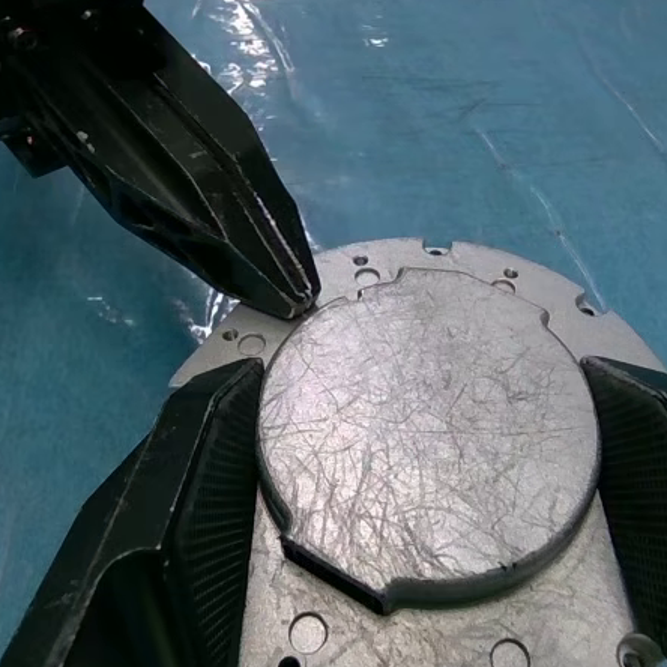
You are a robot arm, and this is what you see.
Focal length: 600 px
[request] How much is the width of the lid seen at column 431, row 440 in m? Answer in JSON.
[reply] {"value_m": 0.054}
[request] What depth does the camera see the lid seen at column 431, row 440 at in m? Answer in JSON.
[reply] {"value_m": 0.088}
